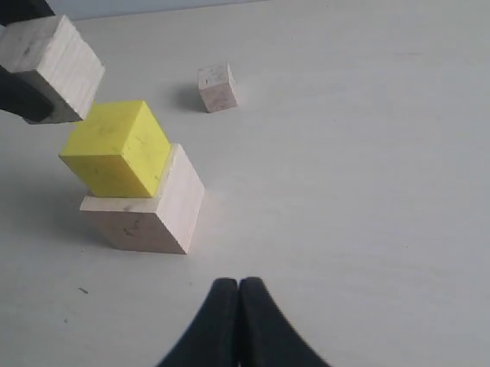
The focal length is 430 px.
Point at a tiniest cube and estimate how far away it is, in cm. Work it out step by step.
Location: (217, 87)
Opposite edges: (211, 66), (221, 110)
Size in pixels = √((221 - 211)² + (110 - 66)²) = 45 px
Real size ≈ 5.5 cm
Distance from the camera = focal length × real size / size in pixels = 430 × 5.5 / 45 = 52.6 cm
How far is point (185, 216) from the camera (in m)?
0.427
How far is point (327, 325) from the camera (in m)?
0.354
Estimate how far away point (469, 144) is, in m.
0.415
